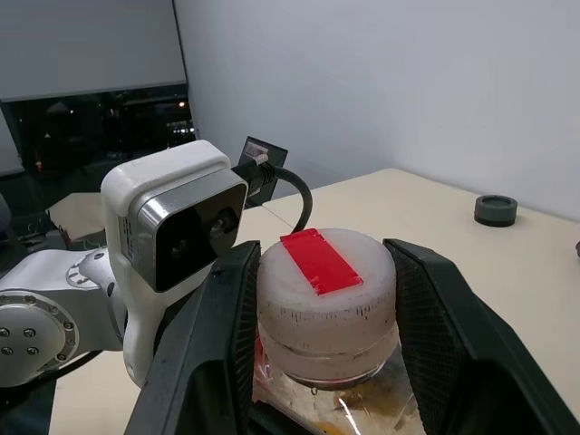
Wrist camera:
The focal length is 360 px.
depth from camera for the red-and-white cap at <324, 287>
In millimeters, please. 82
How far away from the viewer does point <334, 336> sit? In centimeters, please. 8.1
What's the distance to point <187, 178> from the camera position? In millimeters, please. 121
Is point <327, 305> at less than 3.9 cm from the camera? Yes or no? No.
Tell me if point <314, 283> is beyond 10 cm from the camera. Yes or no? No.
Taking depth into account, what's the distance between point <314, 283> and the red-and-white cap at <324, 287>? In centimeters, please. 0.3
